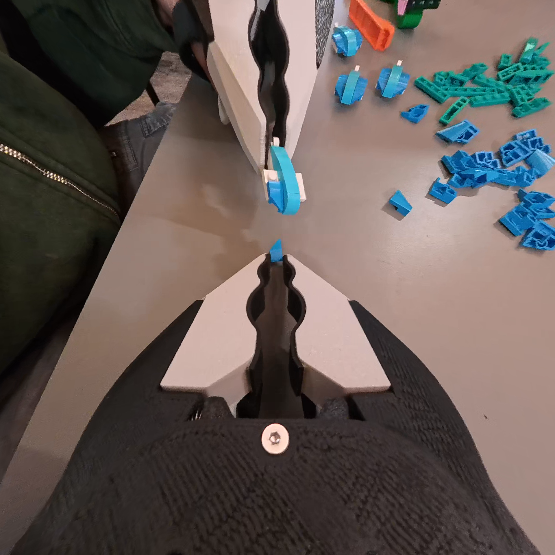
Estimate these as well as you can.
range offset the loose blue bricks at (510, 180) behind the spot at (467, 438)	12.1 centimeters
range offset the small blue wedge at (276, 249) behind the sub-assembly at (284, 183)	3.4 centimeters
range offset the spot at (388, 112) behind the spot at (290, 250)	3.8 centimeters
